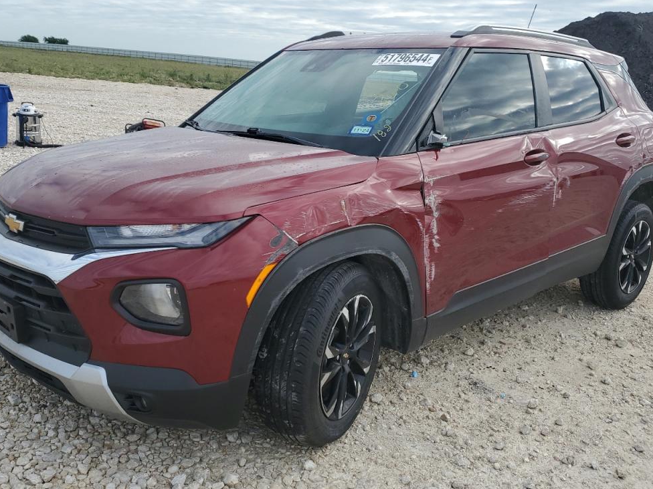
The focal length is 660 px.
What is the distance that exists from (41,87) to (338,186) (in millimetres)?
24026

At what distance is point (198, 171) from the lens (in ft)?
8.91

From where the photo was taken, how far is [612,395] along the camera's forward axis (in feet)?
12.3

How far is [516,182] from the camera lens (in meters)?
3.60

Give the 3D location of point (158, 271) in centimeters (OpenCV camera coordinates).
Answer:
(-60, 10, 235)

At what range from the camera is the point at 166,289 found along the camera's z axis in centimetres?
237

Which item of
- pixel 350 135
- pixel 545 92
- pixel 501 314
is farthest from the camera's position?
pixel 501 314

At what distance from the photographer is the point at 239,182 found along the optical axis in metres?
2.59

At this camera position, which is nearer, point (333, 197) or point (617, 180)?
point (333, 197)

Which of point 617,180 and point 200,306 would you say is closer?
point 200,306

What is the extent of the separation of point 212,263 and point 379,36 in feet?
7.14

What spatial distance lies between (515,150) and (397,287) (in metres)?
1.12

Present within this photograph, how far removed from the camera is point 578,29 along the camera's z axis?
22.9 meters

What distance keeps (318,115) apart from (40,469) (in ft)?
6.95

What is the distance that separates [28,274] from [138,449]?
3.16ft

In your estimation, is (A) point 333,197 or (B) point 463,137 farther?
(B) point 463,137

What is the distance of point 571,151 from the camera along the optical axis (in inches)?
158

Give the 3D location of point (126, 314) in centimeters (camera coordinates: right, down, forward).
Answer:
(-73, 25, 240)

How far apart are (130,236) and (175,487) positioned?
1.08 metres

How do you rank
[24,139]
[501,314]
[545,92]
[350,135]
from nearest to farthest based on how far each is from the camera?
[350,135], [545,92], [501,314], [24,139]

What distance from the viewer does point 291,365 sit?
2663mm

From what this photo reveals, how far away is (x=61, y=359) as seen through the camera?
8.29 feet

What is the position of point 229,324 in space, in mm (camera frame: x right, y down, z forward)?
(-360, 296, 2445)
